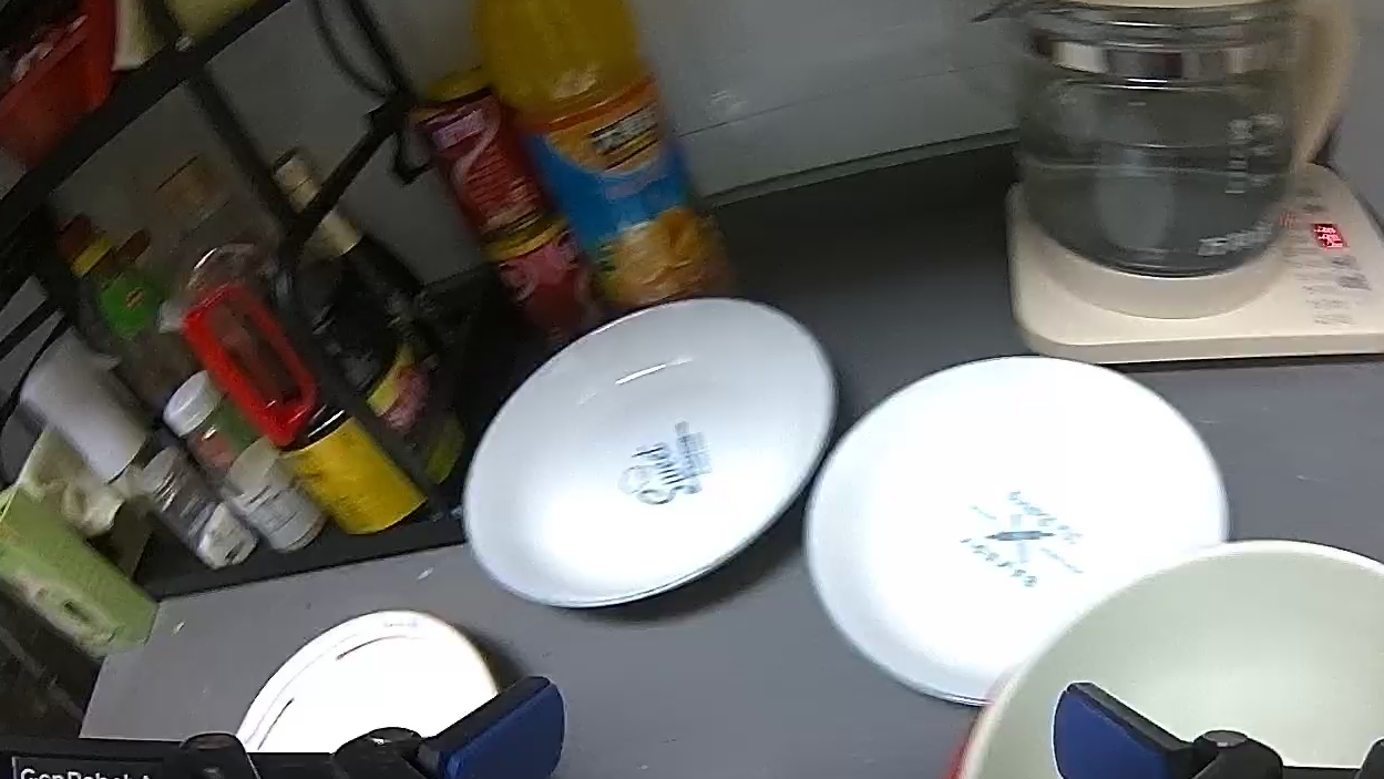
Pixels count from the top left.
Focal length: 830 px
the plate @ (662, 441) est. width:
20.2 cm
nearer to lens (the white bowl @ (1314, 651) / the orange juice bottle @ (557, 41)):
The white bowl
the plate @ (662, 441) camera depth:
44.9 cm
